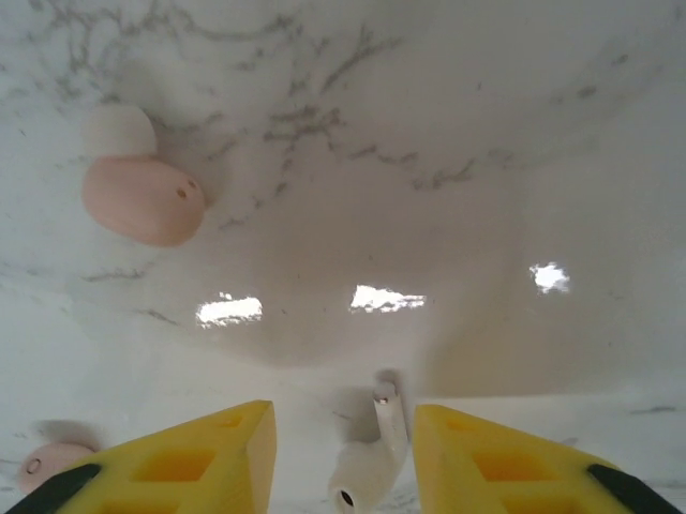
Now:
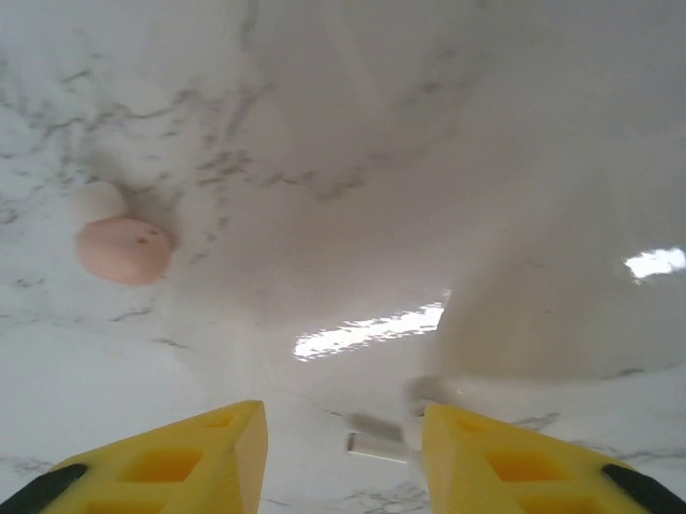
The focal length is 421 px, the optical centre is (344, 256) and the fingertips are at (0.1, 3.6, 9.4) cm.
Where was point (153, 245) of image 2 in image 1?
[191, 201]
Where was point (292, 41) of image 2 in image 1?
out of view
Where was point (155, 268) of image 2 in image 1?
[186, 229]
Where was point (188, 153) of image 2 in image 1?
[262, 96]
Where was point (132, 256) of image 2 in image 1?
[163, 211]
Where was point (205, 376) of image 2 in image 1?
[194, 360]
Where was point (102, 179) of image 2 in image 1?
[130, 103]
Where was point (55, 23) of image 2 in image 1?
out of view
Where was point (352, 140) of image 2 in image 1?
[476, 129]
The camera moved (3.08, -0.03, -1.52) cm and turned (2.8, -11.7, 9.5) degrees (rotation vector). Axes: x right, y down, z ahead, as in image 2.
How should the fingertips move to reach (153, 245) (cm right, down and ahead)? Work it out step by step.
Same point in image 1: (191, 201)
Lens distortion: small
With the camera's turn undone = (191, 201) rotated by (-2.8, 11.7, -9.5) degrees = (278, 242)
Parallax in x = 278 - 153 = 125 px
Pixels from centre = 278 - 344 = -66 px
Depth = (focal length * move right - pixels from centre * move ahead) / parallax = (421 * 3.08 - (-66) * (-1.52)) / 125 = (1296.68 - 100.32) / 125 = 1196.36 / 125 = 9.6 cm
Right of the camera = (x - centre x) * depth / focal length = (153 - 344) * 9.6 / 421 = -4.4 cm
Down from the camera = (y - centre y) * depth / focal length = (245 - 256) * 9.6 / 421 = -0.3 cm
Offset = (right, down, depth) - fingertips = (-4.4, -0.3, 9.6) - (0.1, 3.6, 9.4) = (-4.5, -3.9, 0.2) cm
Between the fingers? no
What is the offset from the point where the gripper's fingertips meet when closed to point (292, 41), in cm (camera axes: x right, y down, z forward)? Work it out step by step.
Same point in image 1: out of view, so can't triangulate
Depth by eye ≈ 7.5 cm
Right of the camera = (x - centre x) * depth / focal length = (292 - 344) * 7.5 / 421 = -0.9 cm
Down from the camera = (y - centre y) * depth / focal length = (41 - 256) * 7.5 / 421 = -3.8 cm
Offset = (right, down, depth) - fingertips = (-0.9, -3.8, 7.5) - (0.1, 3.6, 9.4) = (-1.0, -7.4, -1.9) cm
Between the fingers? no
